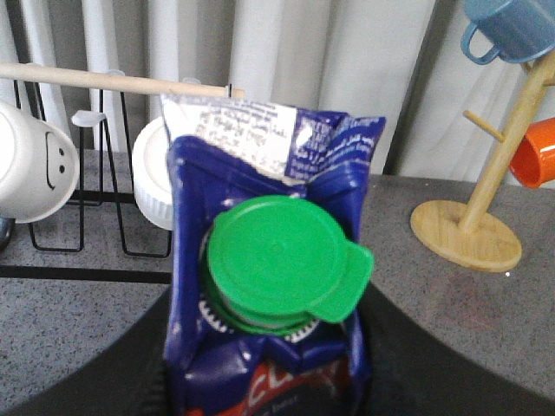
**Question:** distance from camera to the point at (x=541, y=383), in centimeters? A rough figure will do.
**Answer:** The distance between the lens and the point at (x=541, y=383) is 36cm.

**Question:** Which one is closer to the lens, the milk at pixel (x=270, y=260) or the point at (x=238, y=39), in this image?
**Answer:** Checking the milk at pixel (x=270, y=260) against the point at (x=238, y=39), the one with less depth is the milk at pixel (x=270, y=260).

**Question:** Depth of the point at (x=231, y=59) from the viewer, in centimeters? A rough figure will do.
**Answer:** In camera coordinates, the point at (x=231, y=59) has a depth of 55cm.

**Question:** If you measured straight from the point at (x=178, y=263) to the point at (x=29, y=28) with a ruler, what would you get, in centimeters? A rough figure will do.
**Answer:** The point at (x=178, y=263) and the point at (x=29, y=28) are 53cm apart.

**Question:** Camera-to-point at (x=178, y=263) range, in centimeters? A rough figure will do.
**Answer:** Along the camera's viewing axis, the point at (x=178, y=263) is 8cm out.

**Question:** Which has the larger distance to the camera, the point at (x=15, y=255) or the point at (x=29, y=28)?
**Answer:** As for the point at (x=15, y=255) and the point at (x=29, y=28), the farther away is the point at (x=29, y=28).

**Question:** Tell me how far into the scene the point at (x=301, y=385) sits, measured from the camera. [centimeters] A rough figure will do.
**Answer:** In camera coordinates, the point at (x=301, y=385) has a depth of 9cm.

